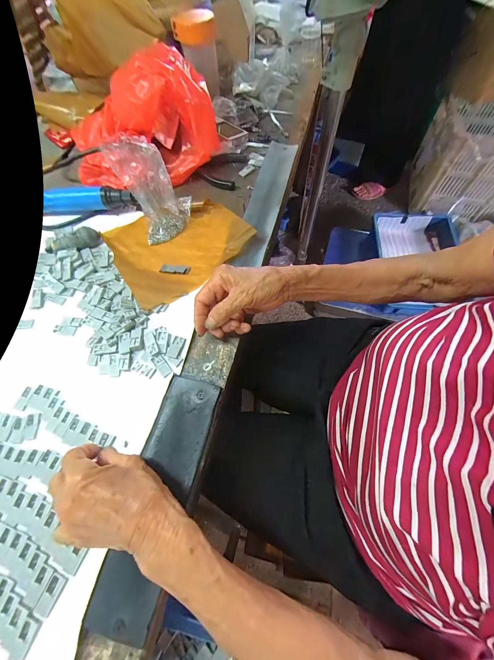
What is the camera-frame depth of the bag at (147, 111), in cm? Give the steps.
Edges: (70, 132), (217, 132)
True size parallel to the image plane ≈ 25.8 cm
Apparent size = 217 − 70 = 147 px
Focal length ≈ 260 px
Distance from the camera = focal length × true size / apparent size = 260 × 25.8 / 147 = 45.6 cm
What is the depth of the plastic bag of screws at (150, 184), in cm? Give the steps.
Edges: (122, 135), (175, 237)
True size parallel to the image plane ≈ 17.2 cm
Apparent size = √((175 − 122)² + (237 − 135)²) = 115 px
Distance from the camera = focal length × true size / apparent size = 260 × 17.2 / 115 = 38.9 cm
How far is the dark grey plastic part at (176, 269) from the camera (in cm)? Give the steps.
Edges: (160, 268), (190, 270)
True size parallel to the image plane ≈ 4.4 cm
Apparent size = √((190 − 160)² + (270 − 268)²) = 30 px
Distance from the camera = focal length × true size / apparent size = 260 × 4.4 / 30 = 38.1 cm
